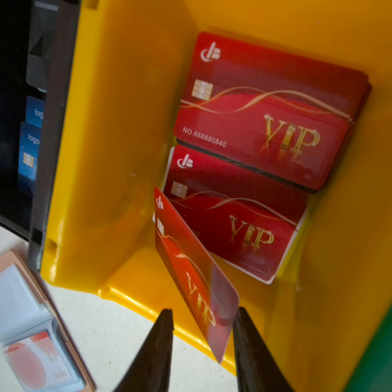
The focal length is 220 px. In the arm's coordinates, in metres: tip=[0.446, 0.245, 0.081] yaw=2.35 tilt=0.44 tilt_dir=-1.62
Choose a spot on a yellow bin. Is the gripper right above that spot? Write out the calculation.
Yellow bin: at (112, 136)
Going straight down, the gripper lands at: (225, 265)
Offset right in the picture ~ -0.038 m
Offset up in the picture ~ 0.074 m
Picture right, in the arm's axes = (cos(yaw), sin(yaw)) = (cos(2.35), sin(2.35)) = (-0.703, 0.711)
Picture up, in the arm's axes = (-sin(yaw), cos(yaw)) = (-0.711, -0.703)
Move = offset right * picture right + offset up * picture up = -0.038 * (-0.703, 0.711) + 0.074 * (-0.711, -0.703) = (-0.026, -0.079) m
New position = tip + move = (0.446, 0.245) + (-0.026, -0.079) = (0.420, 0.166) m
Length of the move = sqrt((-0.026)**2 + (-0.079)**2) = 0.083 m
Lined up (within 0.02 m)? 0.083 >= 0.02, so no
